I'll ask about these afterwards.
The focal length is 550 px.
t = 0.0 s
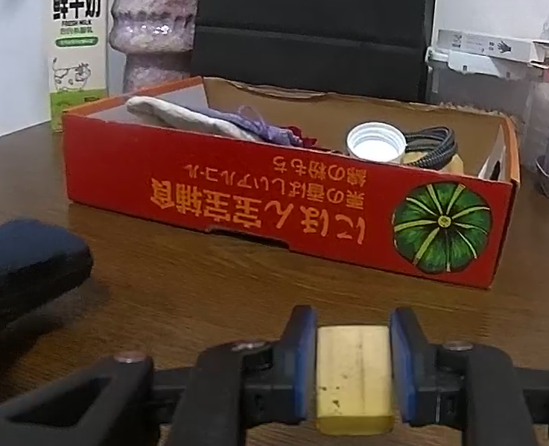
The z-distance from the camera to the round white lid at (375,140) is 38.4 cm.
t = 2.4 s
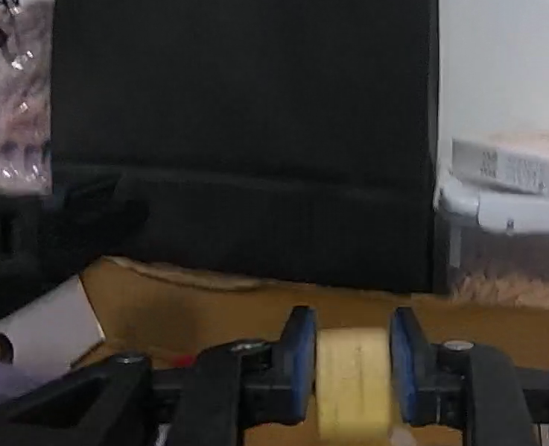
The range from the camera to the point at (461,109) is 36.9 cm.
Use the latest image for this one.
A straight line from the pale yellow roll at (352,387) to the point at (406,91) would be 19.1 cm long.
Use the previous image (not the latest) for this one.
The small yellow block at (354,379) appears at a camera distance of 11.1 cm.
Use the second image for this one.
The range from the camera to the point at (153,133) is 33.0 cm.
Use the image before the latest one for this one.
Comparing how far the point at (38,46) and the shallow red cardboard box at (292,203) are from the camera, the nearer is the shallow red cardboard box at (292,203).
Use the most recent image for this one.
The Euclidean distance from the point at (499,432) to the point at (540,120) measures 34.0 cm.
